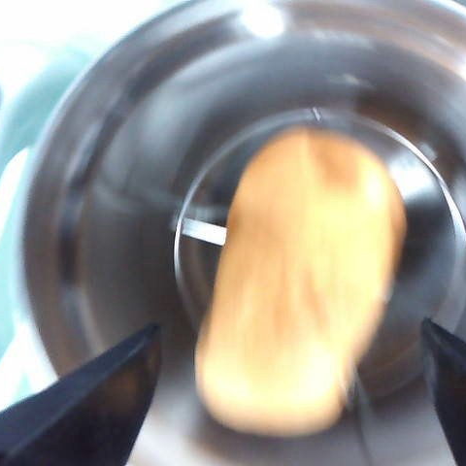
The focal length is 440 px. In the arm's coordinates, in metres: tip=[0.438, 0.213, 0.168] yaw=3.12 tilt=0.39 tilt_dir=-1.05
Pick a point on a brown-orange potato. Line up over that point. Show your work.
Brown-orange potato: pixel (298, 282)
Spot straight below the gripper: (297, 333)
Error right in the image ≈ 0.000 m
Error up in the image ≈ 0.014 m
Image right, in the arm's axes = (cos(yaw), sin(yaw)) = (cos(3.12), sin(3.12)) = (-1.000, 0.022)
Image up, in the arm's axes = (-sin(yaw), cos(yaw)) = (-0.022, -1.000)
Move = error right · image right + error up · image up = 0.000 · (-1.000, 0.022) + 0.014 · (-0.022, -1.000) = (0.000, -0.014) m
New position = tip + move = (0.438, 0.213) + (0.000, -0.014) = (0.438, 0.199) m
Length of the move = √(0.000² + (-0.014)²) = 0.014 m
Already lined up (within 0.02 m)? 0.014 < 0.02, so yes
